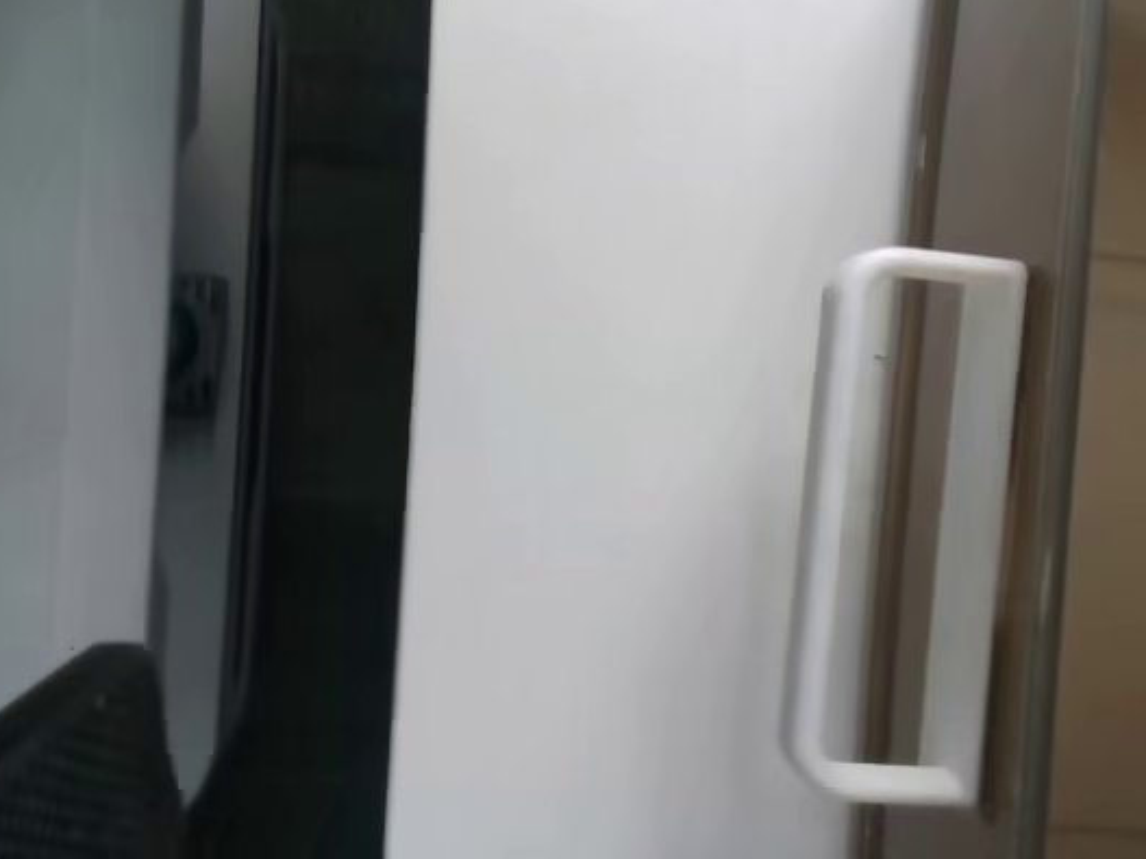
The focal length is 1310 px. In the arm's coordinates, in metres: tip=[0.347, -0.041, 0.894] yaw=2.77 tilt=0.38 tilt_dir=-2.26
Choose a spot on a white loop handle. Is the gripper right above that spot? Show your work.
White loop handle: at (820, 512)
Spot straight below the gripper: (548, 460)
Gap right in the image ≈ 0.044 m
Gap up in the image ≈ -0.002 m
Image right, in the arm's axes = (cos(yaw), sin(yaw)) = (cos(2.77), sin(2.77)) = (-0.932, 0.363)
Image up, in the arm's axes = (-sin(yaw), cos(yaw)) = (-0.363, -0.932)
Move = gap right · image right + gap up · image up = 0.044 · (-0.932, 0.363) + (-0.002) · (-0.363, -0.932) = (-0.040, 0.018) m
Goal = tip + move = (0.347, -0.041) + (-0.040, 0.018) = (0.307, -0.023) m
Distance to move = √((-0.040)² + 0.018²) = 0.044 m
Lined up (within 0.02 m)? 0.044 ≥ 0.02, so no
